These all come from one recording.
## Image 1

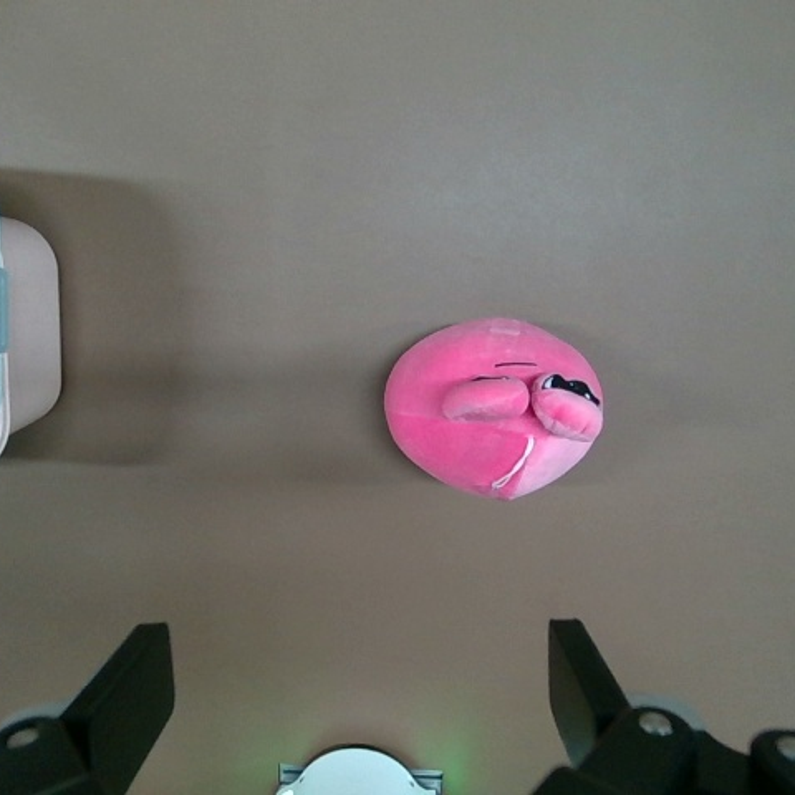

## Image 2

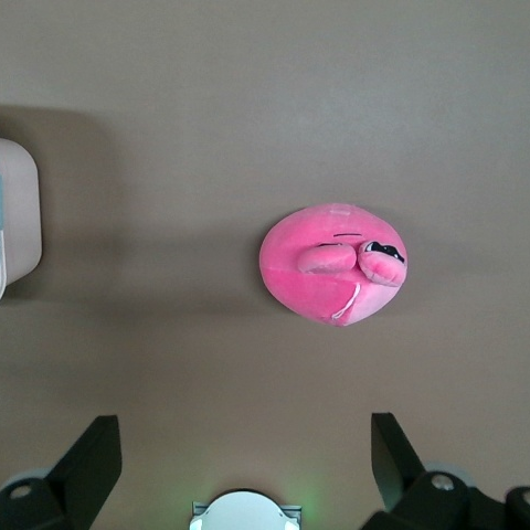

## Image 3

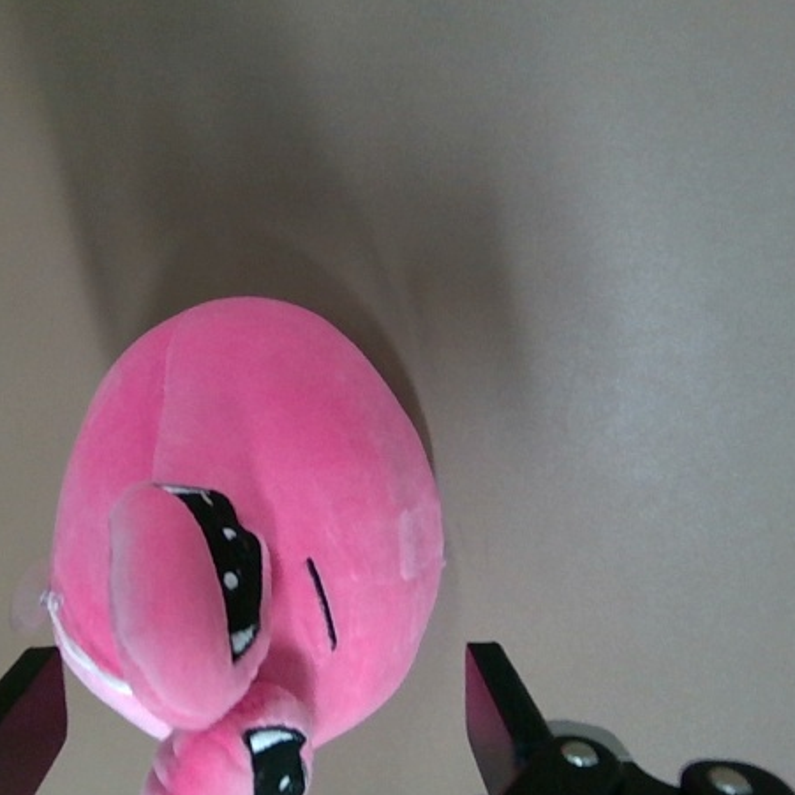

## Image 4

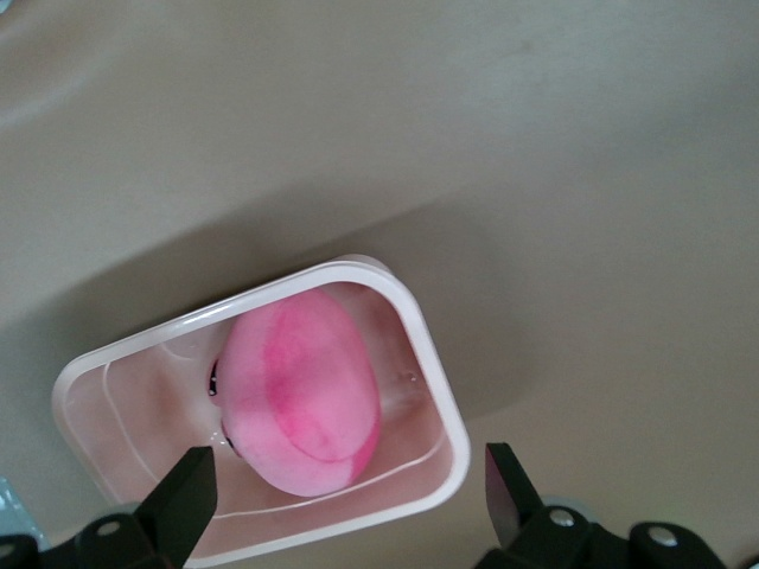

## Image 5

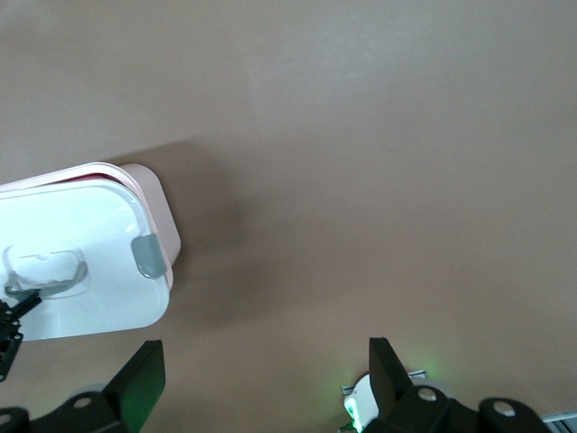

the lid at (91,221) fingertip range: 0.42 metres
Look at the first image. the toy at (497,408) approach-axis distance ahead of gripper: 0.28 metres
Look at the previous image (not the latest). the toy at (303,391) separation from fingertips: 0.22 metres
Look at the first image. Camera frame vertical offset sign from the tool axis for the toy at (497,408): Up
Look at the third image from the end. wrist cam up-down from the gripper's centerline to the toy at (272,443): 0.04 metres up
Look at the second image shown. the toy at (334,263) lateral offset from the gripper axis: 0.07 metres right
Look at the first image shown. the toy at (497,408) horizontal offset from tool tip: 0.08 metres right
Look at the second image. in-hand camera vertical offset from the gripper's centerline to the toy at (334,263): 0.03 metres up
